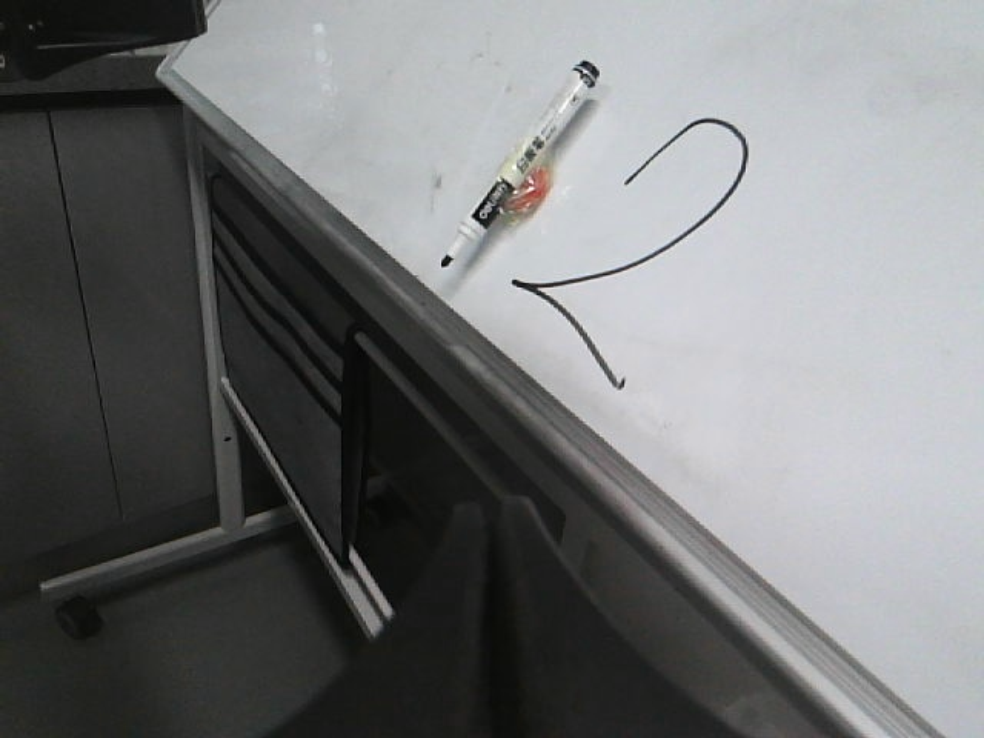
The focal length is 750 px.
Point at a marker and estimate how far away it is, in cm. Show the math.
Pixel: (581, 77)
Endpoints: (445, 267), (593, 65)
Size in the image = √((593 − 445)² + (267 − 65)²) = 250 px
True size ≈ 13.6 cm
Depth = focal length × true size ÷ size in the image = 750 × 13.6 ÷ 250 = 40.8 cm
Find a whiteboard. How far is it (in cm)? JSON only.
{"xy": [797, 349], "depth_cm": 30.5}
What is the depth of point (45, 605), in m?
1.247
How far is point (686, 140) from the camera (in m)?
0.382
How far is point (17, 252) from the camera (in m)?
0.933
